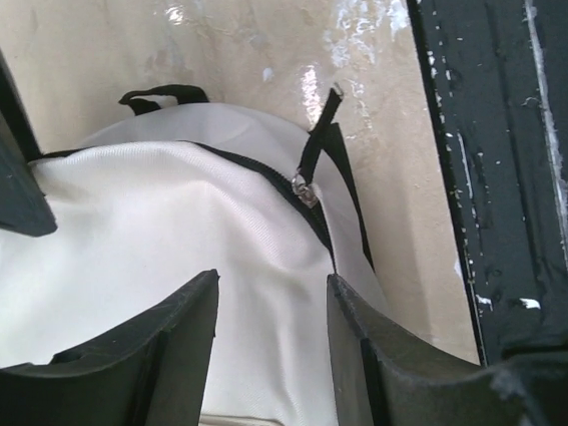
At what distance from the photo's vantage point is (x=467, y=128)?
0.852ft

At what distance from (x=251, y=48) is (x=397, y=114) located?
12.2 centimetres

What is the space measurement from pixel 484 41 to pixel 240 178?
0.599 feet

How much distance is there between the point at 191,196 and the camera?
0.213 m

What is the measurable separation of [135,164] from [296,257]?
0.098 meters

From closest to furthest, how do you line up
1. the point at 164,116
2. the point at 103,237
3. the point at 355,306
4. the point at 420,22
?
the point at 355,306 < the point at 103,237 < the point at 420,22 < the point at 164,116

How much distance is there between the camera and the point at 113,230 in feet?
0.757

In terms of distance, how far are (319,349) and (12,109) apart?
20.1 cm

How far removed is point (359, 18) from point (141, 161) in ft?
0.593

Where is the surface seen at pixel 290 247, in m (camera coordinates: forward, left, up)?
(0.202, -0.003, -0.018)

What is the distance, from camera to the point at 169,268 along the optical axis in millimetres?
222

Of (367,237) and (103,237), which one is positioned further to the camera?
(367,237)

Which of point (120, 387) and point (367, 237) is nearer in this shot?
point (120, 387)

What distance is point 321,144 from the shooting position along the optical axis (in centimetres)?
28.7

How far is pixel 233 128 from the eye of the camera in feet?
0.913

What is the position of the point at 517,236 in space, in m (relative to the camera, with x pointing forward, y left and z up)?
(0.260, -0.159, -0.016)

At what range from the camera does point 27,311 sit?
0.245 metres

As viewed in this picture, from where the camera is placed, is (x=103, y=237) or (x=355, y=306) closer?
(x=355, y=306)

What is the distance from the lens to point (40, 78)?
1.206 feet

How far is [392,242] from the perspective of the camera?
0.291m

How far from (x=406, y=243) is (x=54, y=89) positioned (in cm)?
34.2

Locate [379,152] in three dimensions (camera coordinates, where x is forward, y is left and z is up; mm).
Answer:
(283, -69, 44)

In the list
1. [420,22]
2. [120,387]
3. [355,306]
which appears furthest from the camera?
[420,22]
